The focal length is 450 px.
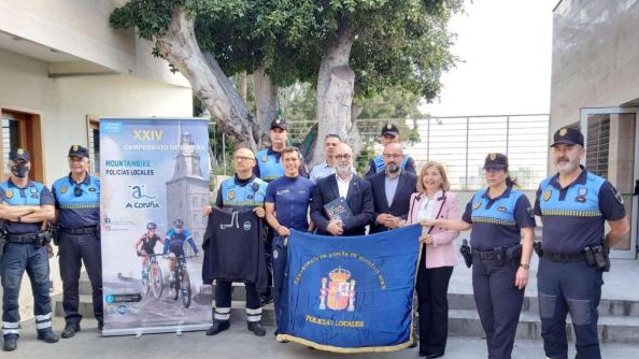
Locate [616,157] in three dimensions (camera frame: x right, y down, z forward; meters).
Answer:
(4.39, -0.33, 6.65)

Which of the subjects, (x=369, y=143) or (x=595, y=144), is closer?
(x=595, y=144)

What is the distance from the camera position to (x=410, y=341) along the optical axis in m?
3.74

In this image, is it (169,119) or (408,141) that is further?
(408,141)

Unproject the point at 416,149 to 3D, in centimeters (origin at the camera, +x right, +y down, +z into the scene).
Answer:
(227, -69, 1052)

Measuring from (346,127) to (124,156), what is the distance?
5.01m

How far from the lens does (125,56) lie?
7.07 m

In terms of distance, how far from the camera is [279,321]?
4090 millimetres

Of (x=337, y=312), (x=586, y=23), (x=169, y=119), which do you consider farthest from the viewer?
(x=586, y=23)

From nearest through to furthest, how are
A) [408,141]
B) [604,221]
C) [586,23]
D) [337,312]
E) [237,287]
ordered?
[604,221], [337,312], [237,287], [586,23], [408,141]

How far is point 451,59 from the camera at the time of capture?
11.4 m

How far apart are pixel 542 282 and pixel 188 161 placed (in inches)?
131

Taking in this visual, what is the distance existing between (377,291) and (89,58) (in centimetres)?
506

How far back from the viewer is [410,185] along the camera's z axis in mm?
4031

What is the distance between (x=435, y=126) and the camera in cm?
1041

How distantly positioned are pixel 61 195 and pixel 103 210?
1.49ft

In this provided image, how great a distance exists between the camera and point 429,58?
33.2ft

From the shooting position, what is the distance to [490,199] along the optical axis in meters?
3.36

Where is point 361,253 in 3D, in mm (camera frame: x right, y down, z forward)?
(355, 616, 3770)

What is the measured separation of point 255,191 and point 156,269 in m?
1.30

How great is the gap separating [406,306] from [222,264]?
6.01 ft

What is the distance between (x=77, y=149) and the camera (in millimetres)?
4500
